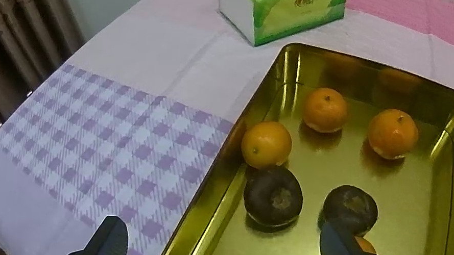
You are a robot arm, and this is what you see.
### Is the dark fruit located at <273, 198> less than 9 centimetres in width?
yes

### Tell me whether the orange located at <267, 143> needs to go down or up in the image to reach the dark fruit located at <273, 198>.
down

